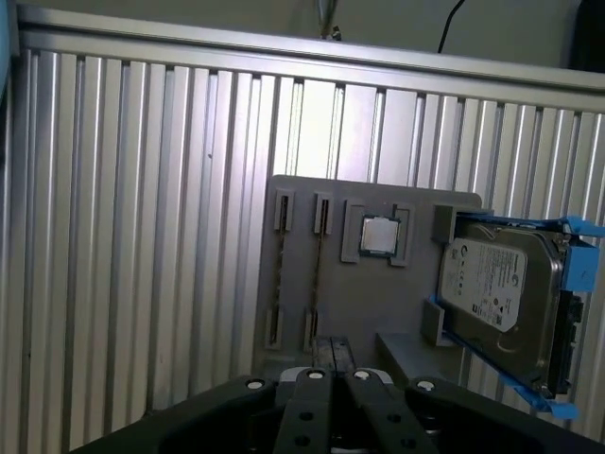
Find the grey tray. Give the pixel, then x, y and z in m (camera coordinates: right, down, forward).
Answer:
(369,303), at (0.064, 0.069, 0.362)

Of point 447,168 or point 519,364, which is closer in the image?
point 519,364

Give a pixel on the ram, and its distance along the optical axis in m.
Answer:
(317, 274), 0.353 m

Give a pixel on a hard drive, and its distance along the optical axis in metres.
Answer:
[496, 303], 0.268 metres

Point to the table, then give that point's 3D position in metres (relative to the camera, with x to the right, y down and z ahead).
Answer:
[143,237], at (-0.152, 0.006, 0.353)

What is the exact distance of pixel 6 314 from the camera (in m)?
0.353

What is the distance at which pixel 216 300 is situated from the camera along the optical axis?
1.188ft

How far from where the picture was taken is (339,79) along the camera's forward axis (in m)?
0.349

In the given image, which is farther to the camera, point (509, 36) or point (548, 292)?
point (509, 36)

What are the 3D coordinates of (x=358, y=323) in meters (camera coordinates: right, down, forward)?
(0.054, 0.089, 0.363)

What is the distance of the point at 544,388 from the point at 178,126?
1.139 feet

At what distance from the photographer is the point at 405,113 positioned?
35.5 cm

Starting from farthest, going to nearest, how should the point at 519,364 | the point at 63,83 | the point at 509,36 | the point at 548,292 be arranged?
the point at 509,36
the point at 63,83
the point at 519,364
the point at 548,292

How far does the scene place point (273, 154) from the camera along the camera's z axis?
13.90 inches

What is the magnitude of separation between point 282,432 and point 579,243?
216mm

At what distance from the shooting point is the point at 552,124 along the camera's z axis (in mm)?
364

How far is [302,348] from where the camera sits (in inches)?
14.25

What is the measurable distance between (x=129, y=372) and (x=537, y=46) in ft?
2.775

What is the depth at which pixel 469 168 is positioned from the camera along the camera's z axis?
1.194 ft

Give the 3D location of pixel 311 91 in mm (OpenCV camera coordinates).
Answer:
(8, -131, 349)

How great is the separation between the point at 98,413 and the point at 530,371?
14.98 inches
